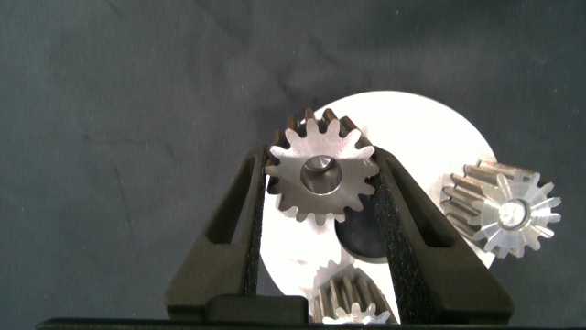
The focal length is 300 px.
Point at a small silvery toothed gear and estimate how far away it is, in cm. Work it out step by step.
Position in the image: (326, 182)
Edge pixels: (297, 219), (347, 118)
Size in pixels = sqrt((347 - 297)^2 + (219 - 118)^2) = 113 px
True size: about 4.5 cm
Distance = focal length * true size / size in pixels = 300 * 4.5 / 113 = 11.9 cm
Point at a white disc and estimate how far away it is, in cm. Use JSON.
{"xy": [409, 125], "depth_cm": 15.7}
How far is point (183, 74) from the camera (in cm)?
15.9
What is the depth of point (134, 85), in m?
0.160
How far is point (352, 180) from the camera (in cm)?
11.2
